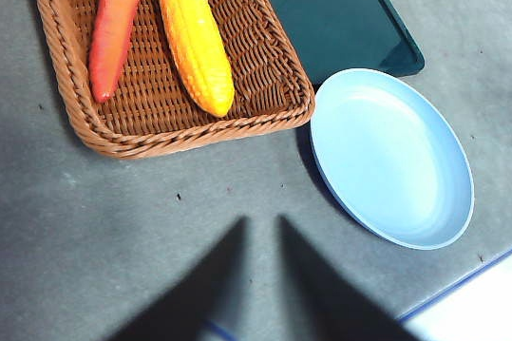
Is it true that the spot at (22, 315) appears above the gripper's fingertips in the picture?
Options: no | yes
no
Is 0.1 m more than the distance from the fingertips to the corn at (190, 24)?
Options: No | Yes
No
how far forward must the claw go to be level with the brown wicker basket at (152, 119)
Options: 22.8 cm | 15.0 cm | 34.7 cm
22.8 cm
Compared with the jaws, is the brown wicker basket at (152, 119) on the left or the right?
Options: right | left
left
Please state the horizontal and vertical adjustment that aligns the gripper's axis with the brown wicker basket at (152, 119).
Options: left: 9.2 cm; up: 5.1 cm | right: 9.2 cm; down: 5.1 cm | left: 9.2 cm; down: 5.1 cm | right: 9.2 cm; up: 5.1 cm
left: 9.2 cm; down: 5.1 cm
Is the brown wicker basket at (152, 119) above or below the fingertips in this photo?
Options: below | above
above
